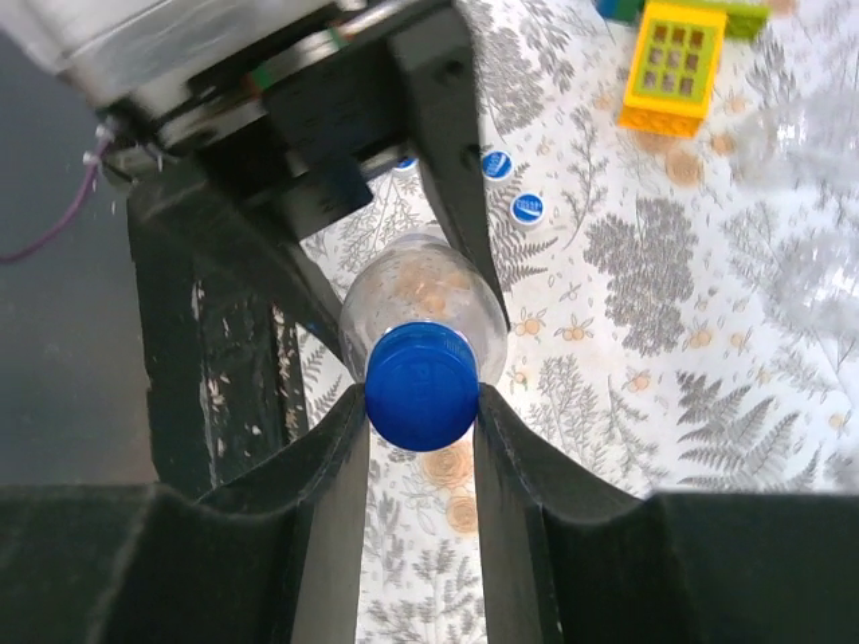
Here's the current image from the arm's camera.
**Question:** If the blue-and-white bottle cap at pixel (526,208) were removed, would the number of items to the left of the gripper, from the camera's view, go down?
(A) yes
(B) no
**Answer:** B

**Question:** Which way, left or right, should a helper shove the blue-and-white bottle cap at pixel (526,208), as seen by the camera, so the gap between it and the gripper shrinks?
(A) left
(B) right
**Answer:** A

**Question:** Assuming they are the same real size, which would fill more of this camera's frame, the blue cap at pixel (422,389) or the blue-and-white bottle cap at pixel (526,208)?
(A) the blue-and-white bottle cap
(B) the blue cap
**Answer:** B

